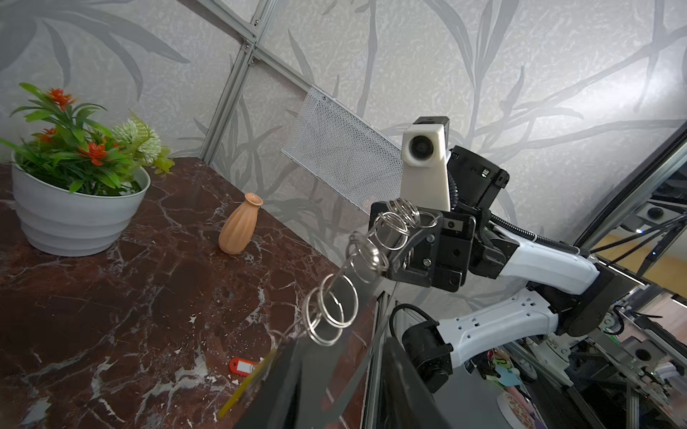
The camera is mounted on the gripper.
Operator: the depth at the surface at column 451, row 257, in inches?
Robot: Approx. 9.2 inches.
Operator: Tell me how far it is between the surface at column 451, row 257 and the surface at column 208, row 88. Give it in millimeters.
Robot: Approx. 767 millimeters.
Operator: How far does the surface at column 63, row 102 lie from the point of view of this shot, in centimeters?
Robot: Approx. 27.3 centimeters.
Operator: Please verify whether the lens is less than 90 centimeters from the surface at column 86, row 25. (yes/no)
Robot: Yes.
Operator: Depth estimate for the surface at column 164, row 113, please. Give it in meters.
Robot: Approx. 0.615 meters.
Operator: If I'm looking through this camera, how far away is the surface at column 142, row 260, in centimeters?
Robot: Approx. 39.7 centimeters.
